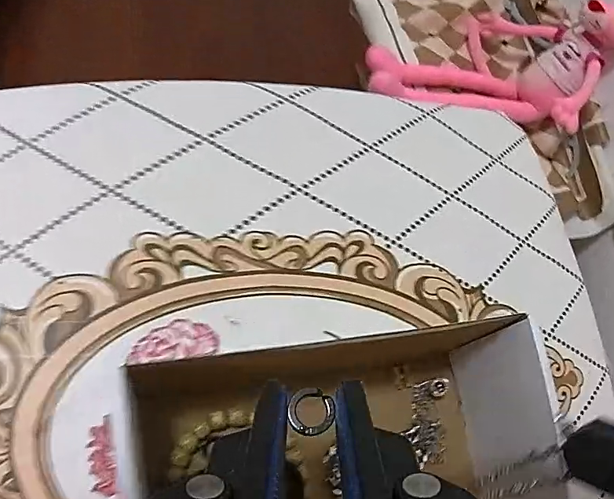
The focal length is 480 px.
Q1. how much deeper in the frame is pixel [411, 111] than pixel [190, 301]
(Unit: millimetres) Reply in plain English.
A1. 99 mm more distance.

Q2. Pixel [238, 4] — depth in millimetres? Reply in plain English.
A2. Around 991 mm.

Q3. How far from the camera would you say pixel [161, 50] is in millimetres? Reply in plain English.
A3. 871 mm from the camera.

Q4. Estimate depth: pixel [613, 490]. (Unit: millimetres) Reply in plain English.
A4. That's 107 mm.

